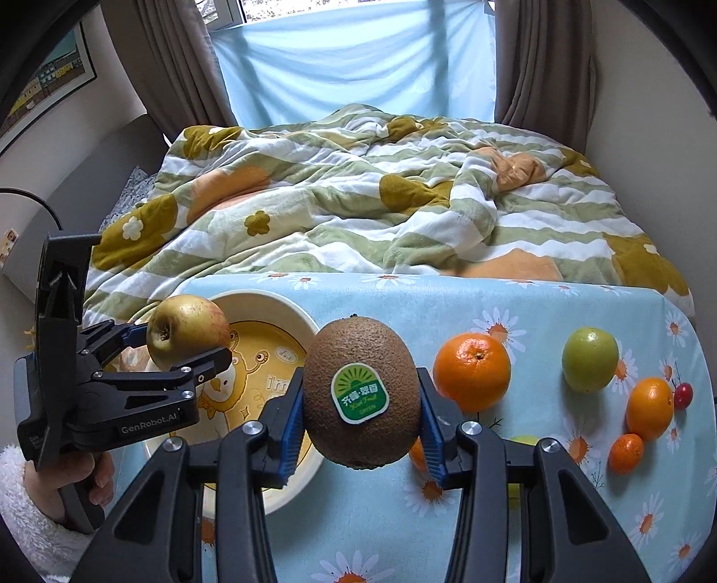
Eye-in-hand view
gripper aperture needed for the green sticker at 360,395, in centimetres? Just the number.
1.8
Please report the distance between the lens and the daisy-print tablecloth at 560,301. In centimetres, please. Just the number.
22.4
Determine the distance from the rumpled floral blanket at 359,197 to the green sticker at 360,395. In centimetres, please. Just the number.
57.4
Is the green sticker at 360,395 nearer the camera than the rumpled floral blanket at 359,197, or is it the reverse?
green sticker
